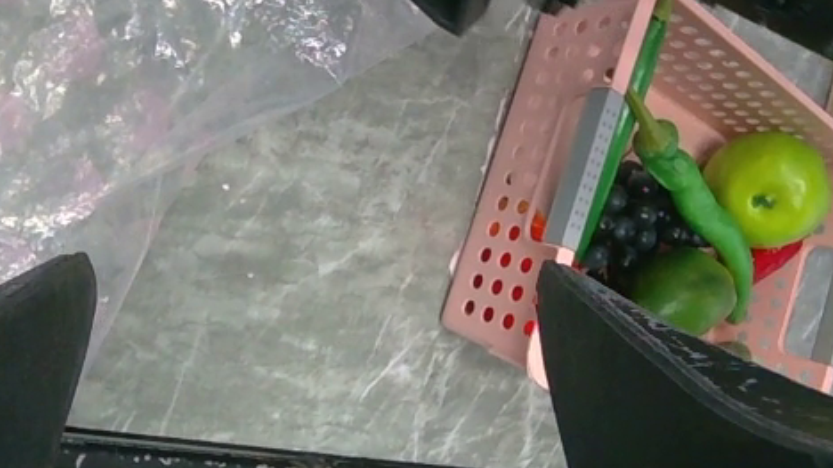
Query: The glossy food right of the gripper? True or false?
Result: True
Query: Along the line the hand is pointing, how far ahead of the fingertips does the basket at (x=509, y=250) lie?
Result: About 14 cm.
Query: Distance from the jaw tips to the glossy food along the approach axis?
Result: 22 cm.
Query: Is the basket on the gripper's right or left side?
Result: It's right for the basket.
